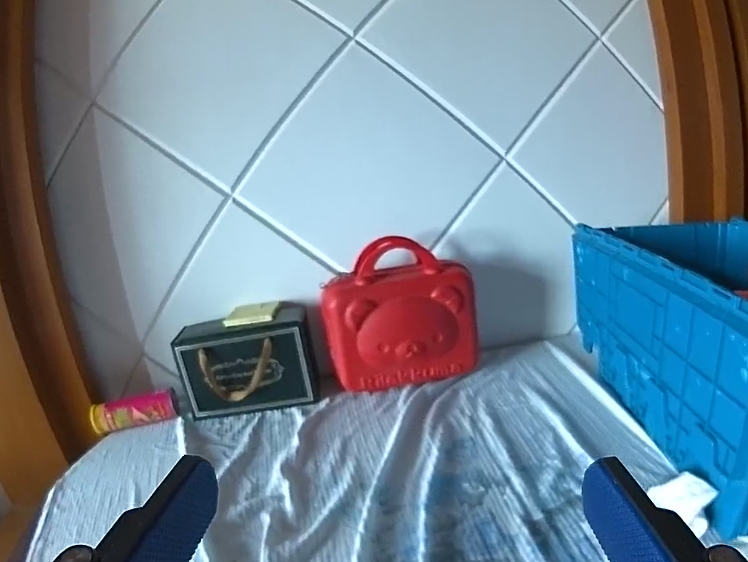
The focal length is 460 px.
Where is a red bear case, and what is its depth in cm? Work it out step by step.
Position in the image: (400, 329)
Edge pixels: (321, 326), (474, 296)
Span in the image = sqrt((474 - 321)**2 + (326 - 296)**2) = 156 px
True span ~ 28.9 cm
Depth = focal length * true span / span in the image = 460 * 28.9 / 156 = 85.2 cm
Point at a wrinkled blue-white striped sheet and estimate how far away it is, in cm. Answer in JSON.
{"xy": [381, 534], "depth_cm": 54.7}
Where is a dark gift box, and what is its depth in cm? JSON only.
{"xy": [247, 367], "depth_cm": 84.7}
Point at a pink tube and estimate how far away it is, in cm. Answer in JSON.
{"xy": [132, 411], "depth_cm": 83.8}
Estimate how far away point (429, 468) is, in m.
0.66
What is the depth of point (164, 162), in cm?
81.5
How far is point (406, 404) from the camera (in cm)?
83.9
